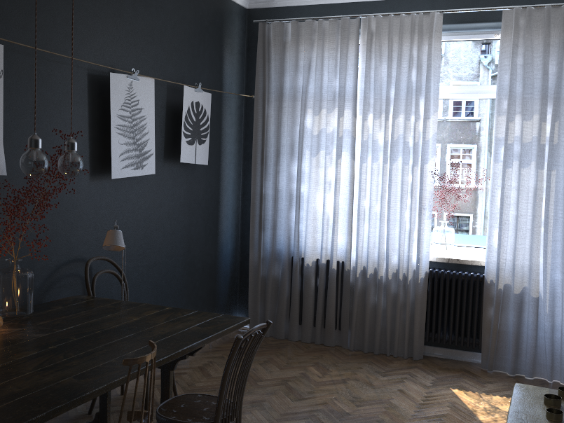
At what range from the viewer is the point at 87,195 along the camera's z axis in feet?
12.8

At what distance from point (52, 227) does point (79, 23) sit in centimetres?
122

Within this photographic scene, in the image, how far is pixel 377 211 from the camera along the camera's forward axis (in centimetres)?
510

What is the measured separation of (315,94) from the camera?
5.26 m

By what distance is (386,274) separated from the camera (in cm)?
505

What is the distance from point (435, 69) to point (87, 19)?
2.61 metres

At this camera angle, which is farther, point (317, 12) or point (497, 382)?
point (317, 12)

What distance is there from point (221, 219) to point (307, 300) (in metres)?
1.04

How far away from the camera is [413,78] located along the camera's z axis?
16.2 ft

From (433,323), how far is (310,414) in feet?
5.22

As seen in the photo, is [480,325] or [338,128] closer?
[480,325]

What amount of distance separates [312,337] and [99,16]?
3.09 metres

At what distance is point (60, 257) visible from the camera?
3.71 metres

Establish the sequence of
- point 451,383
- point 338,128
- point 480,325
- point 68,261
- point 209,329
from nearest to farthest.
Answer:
point 209,329 < point 68,261 < point 451,383 < point 480,325 < point 338,128

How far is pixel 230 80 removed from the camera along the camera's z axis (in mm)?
5483

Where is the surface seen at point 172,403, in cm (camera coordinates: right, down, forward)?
(-51, 89, 290)

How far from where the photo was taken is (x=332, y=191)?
5300 millimetres

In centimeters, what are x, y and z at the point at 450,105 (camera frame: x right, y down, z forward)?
(142, -90, 520)

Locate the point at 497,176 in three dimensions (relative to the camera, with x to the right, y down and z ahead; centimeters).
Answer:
(165, -27, 470)

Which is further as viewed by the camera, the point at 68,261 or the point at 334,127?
the point at 334,127

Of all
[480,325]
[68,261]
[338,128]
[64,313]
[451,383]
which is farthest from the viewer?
[338,128]

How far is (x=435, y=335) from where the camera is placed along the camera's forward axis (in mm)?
5019

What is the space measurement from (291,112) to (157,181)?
4.61ft
